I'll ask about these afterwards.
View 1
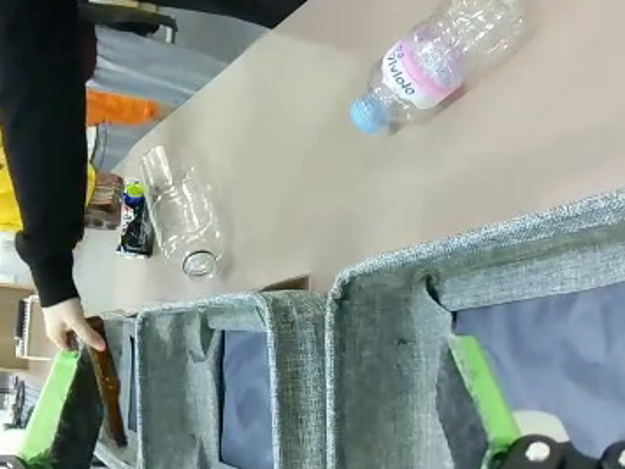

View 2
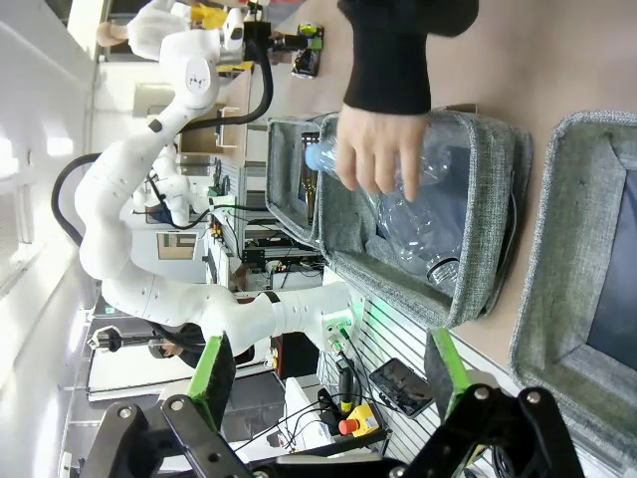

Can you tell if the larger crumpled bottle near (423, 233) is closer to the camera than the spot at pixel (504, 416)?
No
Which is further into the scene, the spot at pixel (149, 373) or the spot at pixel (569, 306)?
spot at pixel (149, 373)
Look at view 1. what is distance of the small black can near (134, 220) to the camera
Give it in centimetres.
103.1
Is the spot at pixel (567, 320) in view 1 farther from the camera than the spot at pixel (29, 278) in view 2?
No
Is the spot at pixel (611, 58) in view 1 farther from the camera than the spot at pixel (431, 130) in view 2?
No
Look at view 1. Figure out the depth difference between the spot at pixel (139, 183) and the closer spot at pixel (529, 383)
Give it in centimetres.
68.0
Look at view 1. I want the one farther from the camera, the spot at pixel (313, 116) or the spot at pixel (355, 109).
spot at pixel (313, 116)
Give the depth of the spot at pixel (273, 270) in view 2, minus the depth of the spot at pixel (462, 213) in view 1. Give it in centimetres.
197.9
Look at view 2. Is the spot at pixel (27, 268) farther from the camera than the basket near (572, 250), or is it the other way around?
spot at pixel (27, 268)
